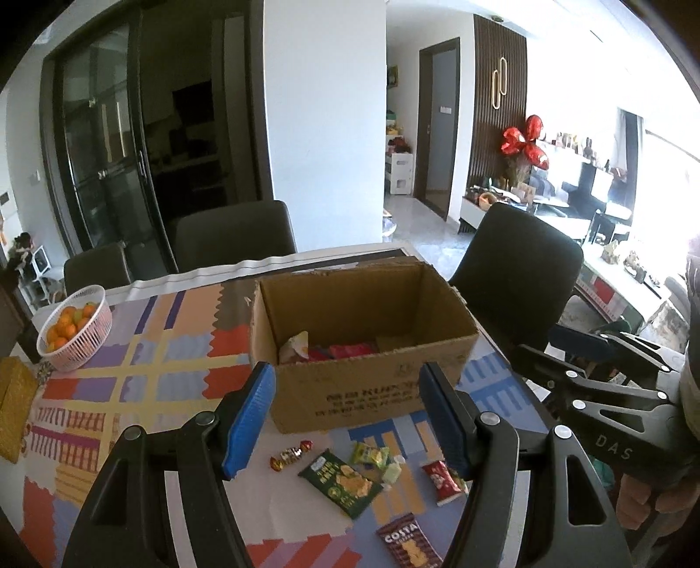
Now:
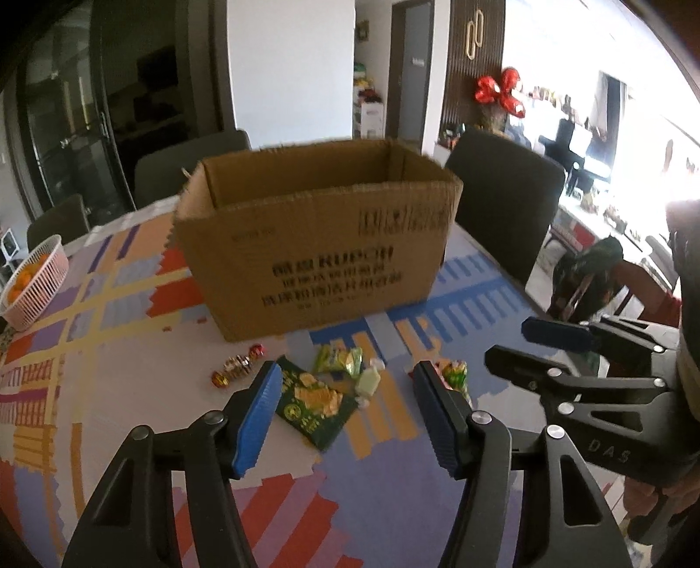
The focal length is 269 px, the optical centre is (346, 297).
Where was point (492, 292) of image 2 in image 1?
[501, 392]
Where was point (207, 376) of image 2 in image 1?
[265, 460]
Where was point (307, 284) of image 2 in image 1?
[351, 404]
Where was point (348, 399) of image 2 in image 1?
[376, 485]
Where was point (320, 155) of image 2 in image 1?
[363, 278]
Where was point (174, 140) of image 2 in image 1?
[209, 179]
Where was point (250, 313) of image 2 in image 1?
[304, 419]
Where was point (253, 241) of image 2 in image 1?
[314, 383]
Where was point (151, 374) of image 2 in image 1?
hidden
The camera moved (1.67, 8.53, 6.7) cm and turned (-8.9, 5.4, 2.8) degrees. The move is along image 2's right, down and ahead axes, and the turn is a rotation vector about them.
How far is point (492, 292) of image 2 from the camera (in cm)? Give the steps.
Same point in image 1: (501, 392)
Lens distortion: too large to triangulate
Depth by eye ~ 32.0 cm
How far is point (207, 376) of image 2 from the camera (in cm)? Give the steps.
Same point in image 1: (265, 460)
Lens distortion: too large to triangulate
Depth by eye ~ 23.5 cm
